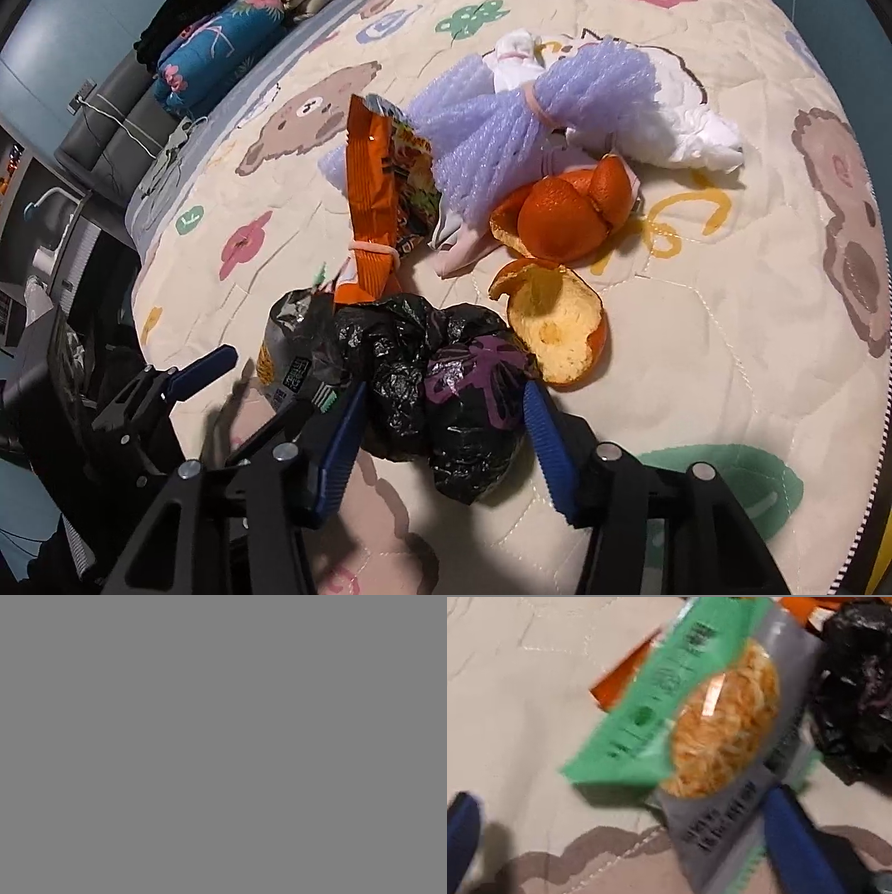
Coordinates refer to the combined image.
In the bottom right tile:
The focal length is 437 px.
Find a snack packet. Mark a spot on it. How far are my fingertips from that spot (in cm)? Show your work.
Where the fingertips would meet: pixel (620, 795), depth ≈ 13.1 cm
Snack packet: pixel (707, 724), depth ≈ 10.3 cm
Ahead = object depth − fingertip depth = 10.3 − 13.1 = -2.8 cm
Right of the fingertips ≈ 2.1 cm
Down from the fingertips ≈ -2.4 cm
Total distance = √(ahead² + right² + down²) = √((-2.8)² + 2.1² + (-2.4)²) = 4.2 cm
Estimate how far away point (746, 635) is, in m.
0.105
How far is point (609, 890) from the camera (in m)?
0.116
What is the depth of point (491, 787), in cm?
13.9
